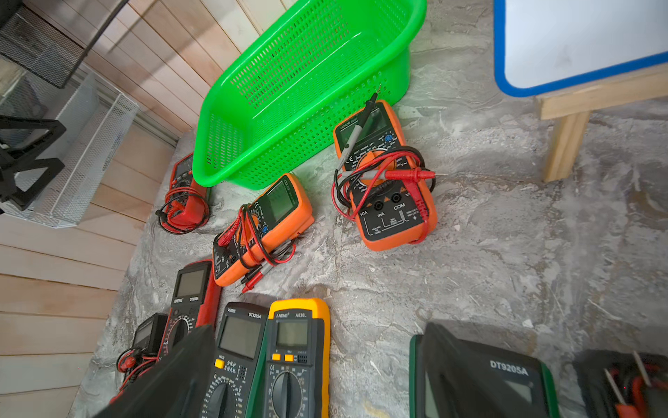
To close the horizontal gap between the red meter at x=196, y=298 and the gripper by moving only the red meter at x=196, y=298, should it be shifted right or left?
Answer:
Right
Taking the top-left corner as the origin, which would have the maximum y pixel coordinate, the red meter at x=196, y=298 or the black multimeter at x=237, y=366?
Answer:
The black multimeter
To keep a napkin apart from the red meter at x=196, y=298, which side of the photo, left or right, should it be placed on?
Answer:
Right
